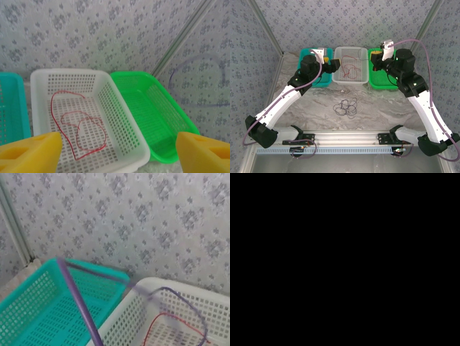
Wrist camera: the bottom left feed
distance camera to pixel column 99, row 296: 72.6 cm
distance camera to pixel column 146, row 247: 69.5 cm
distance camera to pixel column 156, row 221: 63.3 cm
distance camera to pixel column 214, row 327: 57.9 cm
